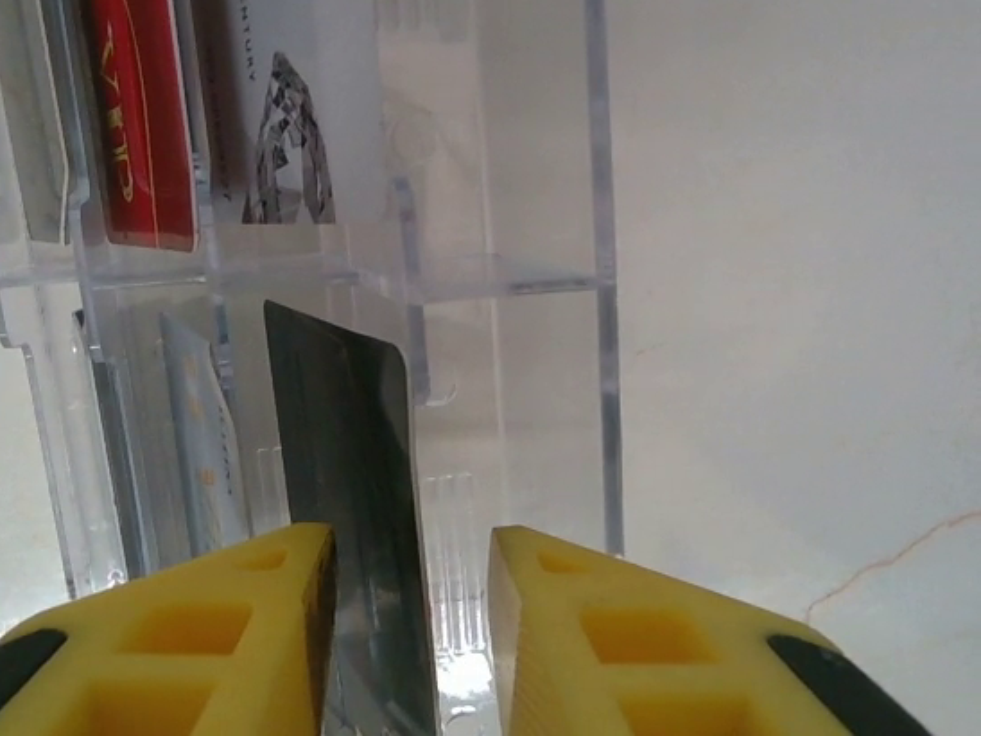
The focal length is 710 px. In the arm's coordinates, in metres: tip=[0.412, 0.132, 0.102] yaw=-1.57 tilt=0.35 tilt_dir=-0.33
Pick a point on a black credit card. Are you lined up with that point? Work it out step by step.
Black credit card: at (345, 449)
Where the gripper would land: (413, 557)
Gap right in the image ≈ -0.009 m
Gap up in the image ≈ 0.014 m
Image right, in the arm's axes = (cos(yaw), sin(yaw)) = (cos(-1.57), sin(-1.57)) = (0.001, -1.000)
Image up, in the arm's axes = (-sin(yaw), cos(yaw)) = (1.000, 0.001)
Move = gap right × image right + gap up × image up = -0.009 × (0.001, -1.000) + 0.014 × (1.000, 0.001) = (0.014, 0.009) m
New position = tip + move = (0.412, 0.132) + (0.014, 0.009) = (0.426, 0.141) m
Length of the move = √(0.014² + 0.009²) = 0.017 m
Lined up (within 0.02 m)? 0.017 < 0.02, so yes
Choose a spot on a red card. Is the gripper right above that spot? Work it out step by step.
Red card: at (135, 54)
Where the gripper would land: (413, 557)
Gap right in the image ≈ -0.040 m
Gap up in the image ≈ 0.069 m
Image right, in the arm's axes = (cos(yaw), sin(yaw)) = (cos(-1.57), sin(-1.57)) = (0.001, -1.000)
Image up, in the arm's axes = (-sin(yaw), cos(yaw)) = (1.000, 0.001)
Move = gap right × image right + gap up × image up = -0.040 × (0.001, -1.000) + 0.069 × (1.000, 0.001) = (0.069, 0.040) m
New position = tip + move = (0.412, 0.132) + (0.069, 0.040) = (0.481, 0.172) m
Length of the move = √(0.069² + 0.040²) = 0.080 m
Lined up (within 0.02 m)? 0.080 ≥ 0.02, so no
